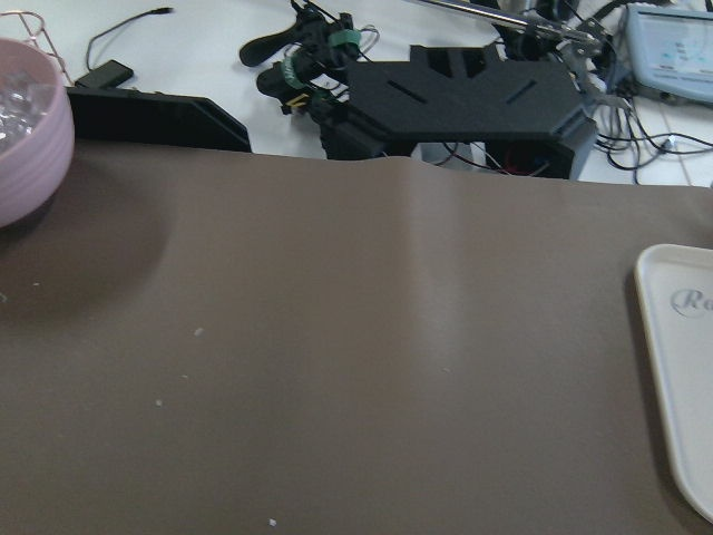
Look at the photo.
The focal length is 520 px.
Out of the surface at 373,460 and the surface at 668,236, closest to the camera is the surface at 373,460.
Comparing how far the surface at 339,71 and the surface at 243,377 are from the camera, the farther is the surface at 339,71.
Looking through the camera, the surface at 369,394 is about 14.6 inches away.
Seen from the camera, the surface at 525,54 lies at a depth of 27.2 inches.
